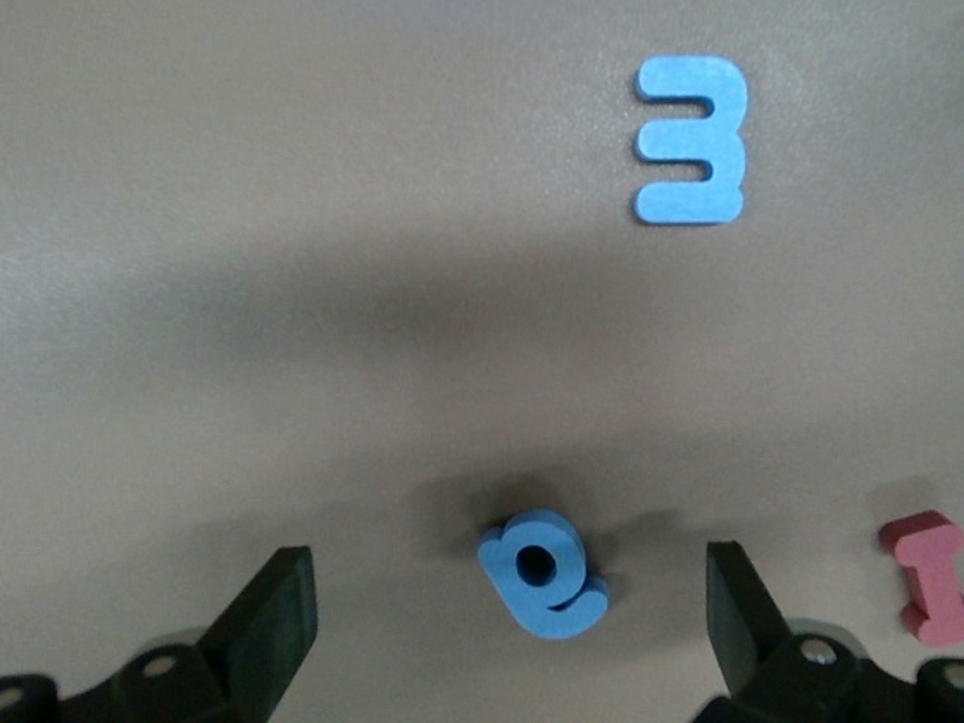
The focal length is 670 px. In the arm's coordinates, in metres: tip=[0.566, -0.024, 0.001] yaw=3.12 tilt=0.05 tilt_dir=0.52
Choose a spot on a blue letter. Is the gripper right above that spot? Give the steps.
Blue letter: pixel (542, 575)
Going straight down, the gripper lands at: (511, 554)
Offset right in the picture: about 0.007 m
Offset up in the picture: about -0.007 m
Picture right, in the arm's axes = (cos(yaw), sin(yaw)) = (cos(3.12), sin(3.12)) = (-1.000, 0.022)
Picture up, in the arm's axes = (-sin(yaw), cos(yaw)) = (-0.022, -1.000)
Move = offset right * picture right + offset up * picture up = 0.007 * (-1.000, 0.022) + (-0.007) * (-0.022, -1.000) = (-0.007, 0.007) m
Target = tip + move = (0.566, -0.024) + (-0.007, 0.007) = (0.559, -0.017) m
Length of the move = sqrt((-0.007)^2 + 0.007^2) = 0.010 m
Lined up (within 0.02 m)? 0.010 < 0.02, so yes
